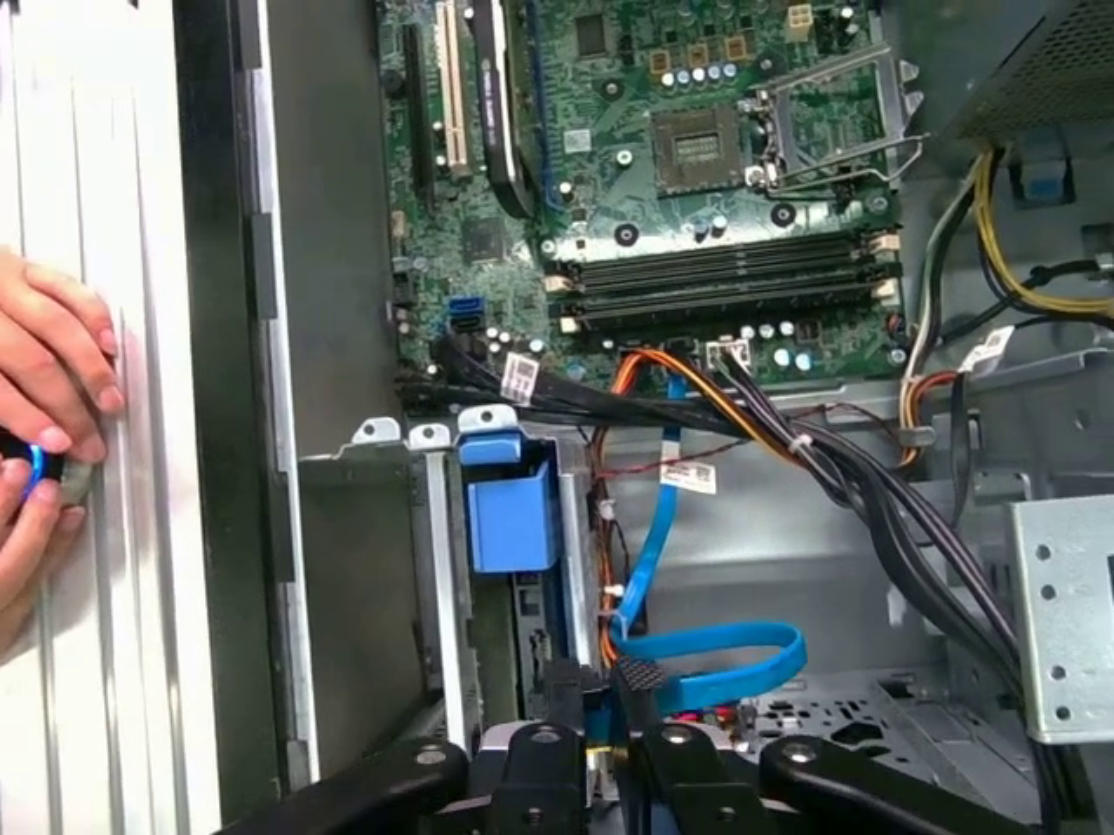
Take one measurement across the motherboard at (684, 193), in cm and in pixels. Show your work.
Real size ≈ 24.9 cm
Edges: (390, 193), (895, 193)
Size in the image = 895 − 390 = 505 px
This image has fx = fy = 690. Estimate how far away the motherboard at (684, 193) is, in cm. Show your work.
Distance = focal length × real size ÷ size in the image = 690 × 24.9 ÷ 505 = 34.0 cm
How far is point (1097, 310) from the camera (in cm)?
26.8
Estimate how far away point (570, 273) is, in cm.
33.1
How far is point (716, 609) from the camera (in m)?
0.34
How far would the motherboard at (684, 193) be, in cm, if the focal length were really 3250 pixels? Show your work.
Distance = focal length × real size ÷ size in the image = 3250 × 24.9 ÷ 505 = 160.2 cm
